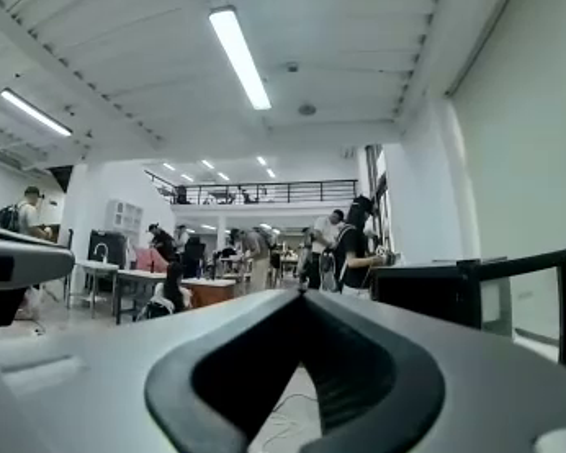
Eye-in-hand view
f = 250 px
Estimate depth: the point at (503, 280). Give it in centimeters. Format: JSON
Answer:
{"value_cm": 52.1}
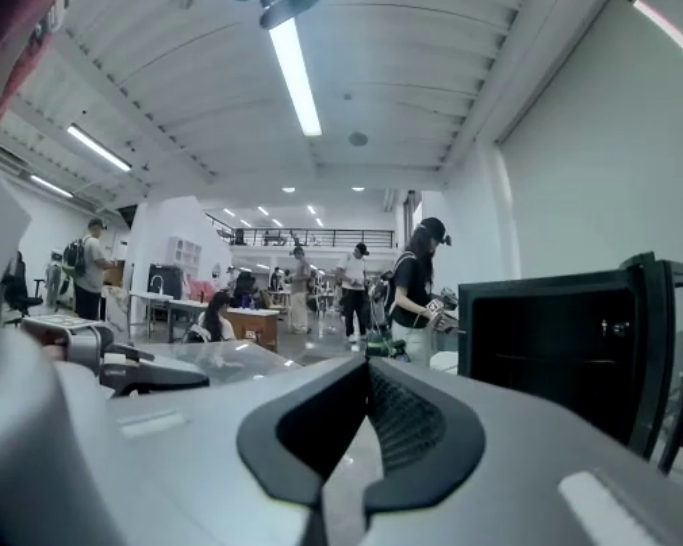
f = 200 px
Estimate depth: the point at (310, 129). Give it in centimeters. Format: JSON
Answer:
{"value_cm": 168.2}
